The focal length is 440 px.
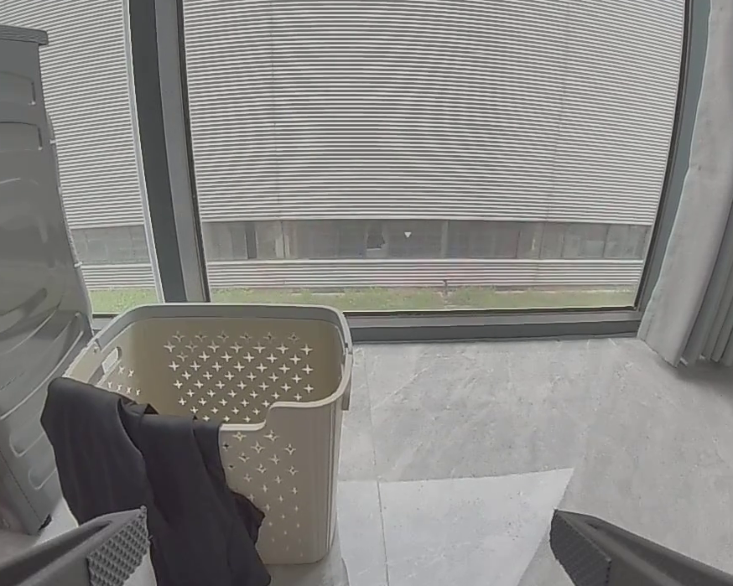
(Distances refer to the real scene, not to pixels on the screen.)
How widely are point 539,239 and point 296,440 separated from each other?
106.1cm

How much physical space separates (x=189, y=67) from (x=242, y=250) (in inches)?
20.43

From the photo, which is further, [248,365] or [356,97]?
[356,97]

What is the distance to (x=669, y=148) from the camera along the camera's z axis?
119.3cm

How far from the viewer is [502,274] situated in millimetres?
1328

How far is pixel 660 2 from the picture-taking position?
3.281 feet

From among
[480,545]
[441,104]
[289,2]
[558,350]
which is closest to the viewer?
[480,545]

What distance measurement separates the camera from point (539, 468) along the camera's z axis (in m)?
0.83

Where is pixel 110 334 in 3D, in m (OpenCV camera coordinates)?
(-0.397, 0.065, 0.607)

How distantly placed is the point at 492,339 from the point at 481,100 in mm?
694

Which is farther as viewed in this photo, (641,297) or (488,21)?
(641,297)

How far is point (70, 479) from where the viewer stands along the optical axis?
462 millimetres

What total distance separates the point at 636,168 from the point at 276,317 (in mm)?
1199

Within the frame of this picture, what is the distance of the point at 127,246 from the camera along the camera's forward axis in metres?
1.15

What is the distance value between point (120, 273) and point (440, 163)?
98.8 cm

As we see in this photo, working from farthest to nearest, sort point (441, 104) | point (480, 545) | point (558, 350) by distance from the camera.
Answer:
point (558, 350)
point (441, 104)
point (480, 545)

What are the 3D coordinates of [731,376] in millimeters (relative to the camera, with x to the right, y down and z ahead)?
(1131, 254, 1107)

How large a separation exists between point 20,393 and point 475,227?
1.17 m

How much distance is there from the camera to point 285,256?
1.23 meters

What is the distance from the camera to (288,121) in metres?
1.07

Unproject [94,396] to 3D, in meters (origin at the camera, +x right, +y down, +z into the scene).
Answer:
(-0.322, 0.123, 0.451)

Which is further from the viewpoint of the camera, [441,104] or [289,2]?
[441,104]

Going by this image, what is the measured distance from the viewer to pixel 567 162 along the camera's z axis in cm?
119.4
